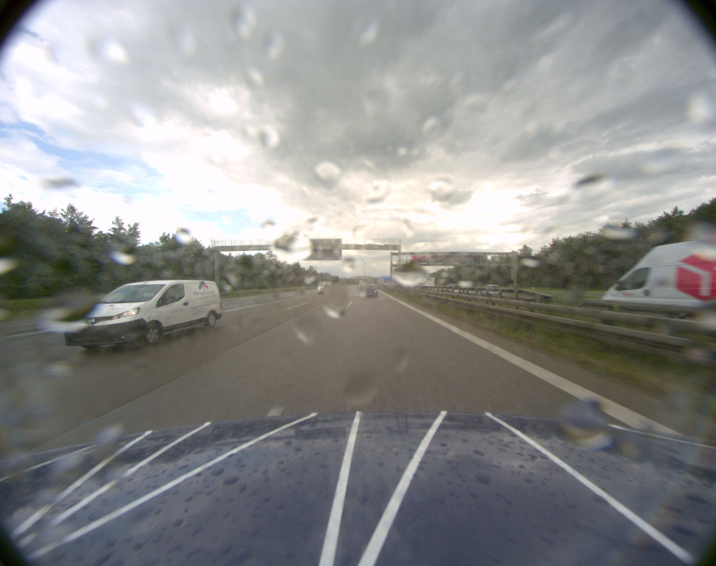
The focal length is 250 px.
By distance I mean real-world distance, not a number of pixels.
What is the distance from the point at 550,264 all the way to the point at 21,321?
89538 mm

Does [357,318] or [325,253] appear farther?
[325,253]

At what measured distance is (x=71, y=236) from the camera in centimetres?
2881

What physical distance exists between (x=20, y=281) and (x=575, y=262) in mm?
83471

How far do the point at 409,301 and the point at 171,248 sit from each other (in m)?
43.7

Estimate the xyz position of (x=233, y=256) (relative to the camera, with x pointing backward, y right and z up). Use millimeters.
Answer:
(-76348, -38226, 8748)

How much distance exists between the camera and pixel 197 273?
41.9 meters

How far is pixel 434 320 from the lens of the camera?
10.2 meters

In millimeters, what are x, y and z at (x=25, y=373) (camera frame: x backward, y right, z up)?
(-5206, -6920, -1810)

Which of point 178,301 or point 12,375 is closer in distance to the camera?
point 12,375

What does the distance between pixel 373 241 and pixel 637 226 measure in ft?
153

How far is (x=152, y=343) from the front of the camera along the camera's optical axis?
6.72 metres

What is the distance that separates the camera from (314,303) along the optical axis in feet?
72.6

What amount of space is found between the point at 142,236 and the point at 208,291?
3533 cm

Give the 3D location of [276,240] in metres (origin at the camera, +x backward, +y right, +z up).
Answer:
(-41.16, -13.65, 7.44)

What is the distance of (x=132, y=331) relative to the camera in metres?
6.28

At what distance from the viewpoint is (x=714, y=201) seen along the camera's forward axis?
34093 mm

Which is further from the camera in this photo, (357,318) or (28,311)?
(28,311)

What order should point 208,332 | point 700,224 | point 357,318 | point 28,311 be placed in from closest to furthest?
1. point 208,332
2. point 357,318
3. point 28,311
4. point 700,224

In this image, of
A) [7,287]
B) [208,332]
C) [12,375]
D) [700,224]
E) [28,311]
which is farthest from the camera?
[700,224]

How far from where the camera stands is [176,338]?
831cm

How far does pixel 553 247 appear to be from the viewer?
69.5m

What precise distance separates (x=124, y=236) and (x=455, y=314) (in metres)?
38.7
